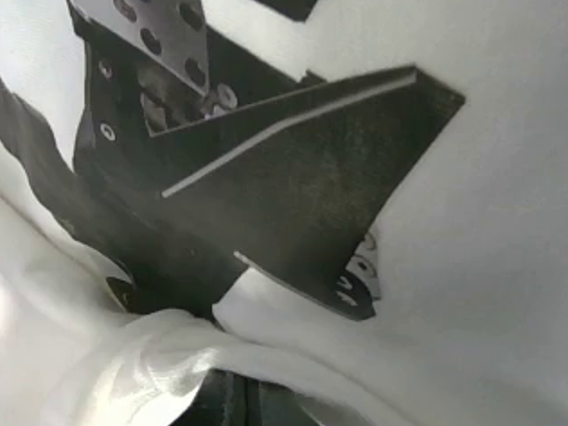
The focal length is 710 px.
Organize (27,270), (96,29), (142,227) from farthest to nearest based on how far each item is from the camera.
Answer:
(27,270)
(142,227)
(96,29)

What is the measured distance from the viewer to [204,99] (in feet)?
0.328

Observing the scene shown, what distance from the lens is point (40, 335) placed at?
6.76 inches

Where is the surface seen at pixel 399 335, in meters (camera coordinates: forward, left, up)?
(0.106, -0.017, -0.019)

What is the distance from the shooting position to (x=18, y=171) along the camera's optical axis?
0.549ft

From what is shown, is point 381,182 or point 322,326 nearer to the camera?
point 381,182

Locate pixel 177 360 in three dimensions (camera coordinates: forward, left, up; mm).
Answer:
(146, 23, -31)

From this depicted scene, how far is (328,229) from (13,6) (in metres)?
0.066

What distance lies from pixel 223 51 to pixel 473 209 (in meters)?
0.037

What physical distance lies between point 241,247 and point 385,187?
0.128 ft

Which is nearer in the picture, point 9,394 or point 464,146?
point 464,146

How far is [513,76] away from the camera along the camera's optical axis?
0.220ft

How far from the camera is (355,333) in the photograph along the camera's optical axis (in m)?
0.114

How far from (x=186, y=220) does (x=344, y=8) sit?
61 millimetres

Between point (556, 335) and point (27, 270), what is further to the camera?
point (27, 270)

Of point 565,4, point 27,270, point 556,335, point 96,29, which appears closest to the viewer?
point 565,4

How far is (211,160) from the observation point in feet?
0.356

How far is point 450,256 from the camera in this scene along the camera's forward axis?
8.8 cm

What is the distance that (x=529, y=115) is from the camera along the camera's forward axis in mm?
69

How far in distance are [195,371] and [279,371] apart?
0.025 metres

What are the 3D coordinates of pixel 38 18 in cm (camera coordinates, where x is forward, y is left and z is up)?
(11.6, 4.0, 3.2)

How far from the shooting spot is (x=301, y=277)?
11.4 centimetres
